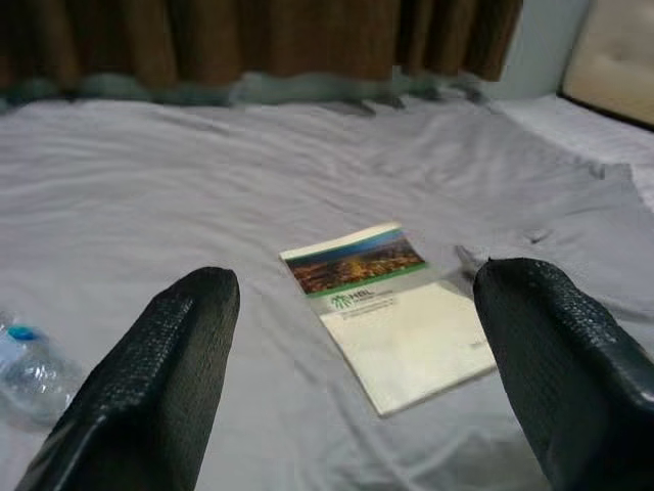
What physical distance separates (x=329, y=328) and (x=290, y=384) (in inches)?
3.41

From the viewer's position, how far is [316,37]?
1024 mm

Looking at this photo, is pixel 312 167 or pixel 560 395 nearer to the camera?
pixel 560 395

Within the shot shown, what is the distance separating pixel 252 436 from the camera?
37.2 cm

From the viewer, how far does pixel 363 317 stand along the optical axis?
501mm

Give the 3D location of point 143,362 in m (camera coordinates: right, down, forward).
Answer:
(-0.028, 0.018, 0.062)

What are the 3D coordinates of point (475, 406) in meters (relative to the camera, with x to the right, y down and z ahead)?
(0.148, 0.163, 0.420)

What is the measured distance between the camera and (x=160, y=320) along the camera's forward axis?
0.232 feet

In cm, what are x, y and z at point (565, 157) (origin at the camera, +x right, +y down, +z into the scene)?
(55.3, -21.0, 96.6)

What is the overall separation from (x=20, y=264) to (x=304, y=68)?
791mm

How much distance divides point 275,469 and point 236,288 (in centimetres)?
30.9

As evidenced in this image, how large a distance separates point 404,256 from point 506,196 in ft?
1.101

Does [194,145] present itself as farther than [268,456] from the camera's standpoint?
Yes

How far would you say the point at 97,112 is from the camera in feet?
2.936

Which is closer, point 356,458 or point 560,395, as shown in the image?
point 560,395

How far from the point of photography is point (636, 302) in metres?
0.538

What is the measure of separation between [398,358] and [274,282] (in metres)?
0.185

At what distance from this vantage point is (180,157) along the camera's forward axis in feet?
2.645

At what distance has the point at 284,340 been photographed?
46.3 centimetres

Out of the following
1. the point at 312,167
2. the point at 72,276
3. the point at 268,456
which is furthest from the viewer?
the point at 312,167

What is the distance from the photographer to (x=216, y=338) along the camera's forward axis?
0.278 feet

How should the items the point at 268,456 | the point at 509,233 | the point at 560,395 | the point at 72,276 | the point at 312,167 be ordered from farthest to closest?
the point at 312,167, the point at 509,233, the point at 72,276, the point at 268,456, the point at 560,395

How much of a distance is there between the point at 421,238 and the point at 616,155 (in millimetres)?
731
